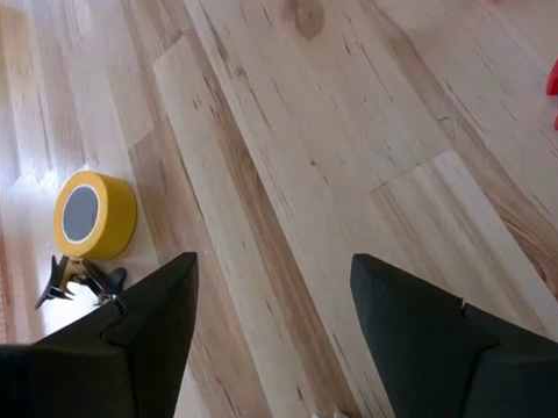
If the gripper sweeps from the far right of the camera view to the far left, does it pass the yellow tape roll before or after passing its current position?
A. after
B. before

A

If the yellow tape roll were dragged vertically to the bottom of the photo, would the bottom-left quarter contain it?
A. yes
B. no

A

